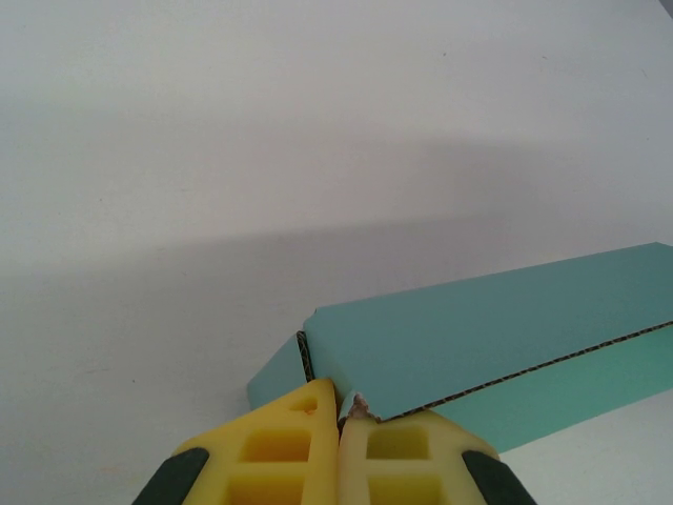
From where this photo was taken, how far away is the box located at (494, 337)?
I'd estimate 0.101 m.

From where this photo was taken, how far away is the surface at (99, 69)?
I'd estimate 0.226 m.

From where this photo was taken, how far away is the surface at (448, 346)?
I'd estimate 0.096 m.

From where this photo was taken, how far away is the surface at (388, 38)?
I'd estimate 0.326 m.

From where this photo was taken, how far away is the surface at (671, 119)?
I'd estimate 0.437 m.

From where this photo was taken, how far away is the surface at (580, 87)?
I'd estimate 0.399 m.

